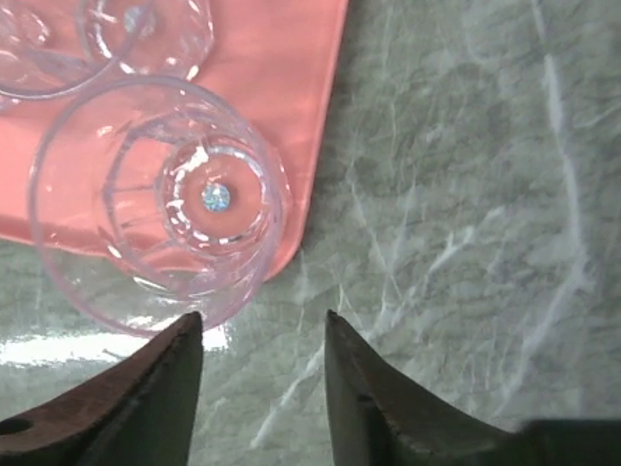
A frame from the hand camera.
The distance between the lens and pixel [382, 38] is 9.6 inches.
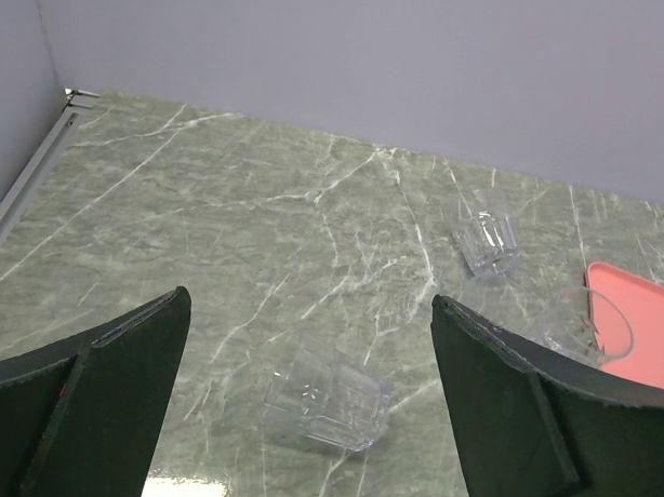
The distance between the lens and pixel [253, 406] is 14.9 inches.
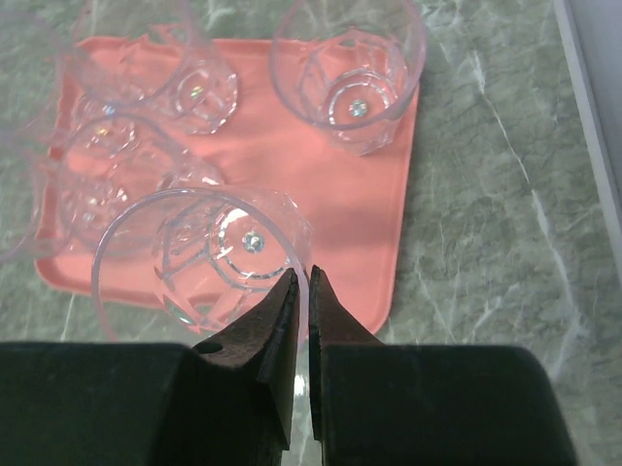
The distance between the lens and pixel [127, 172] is 12.8 inches.
